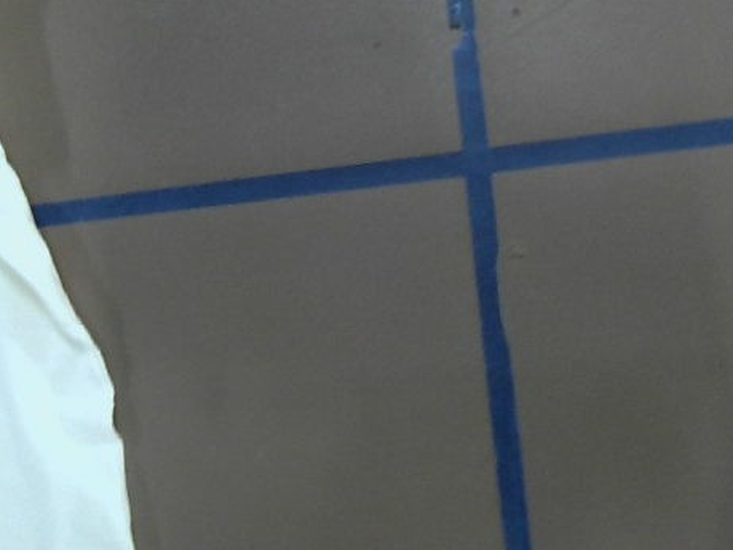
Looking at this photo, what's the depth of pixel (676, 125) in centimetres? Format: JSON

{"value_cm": 27.9}

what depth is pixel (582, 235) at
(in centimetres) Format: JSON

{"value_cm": 27.9}

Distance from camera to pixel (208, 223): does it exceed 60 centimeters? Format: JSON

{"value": false}

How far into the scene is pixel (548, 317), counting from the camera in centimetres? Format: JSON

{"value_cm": 27.7}

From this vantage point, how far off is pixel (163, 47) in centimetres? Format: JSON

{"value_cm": 30.7}

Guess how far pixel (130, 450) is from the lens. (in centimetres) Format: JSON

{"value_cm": 29.2}

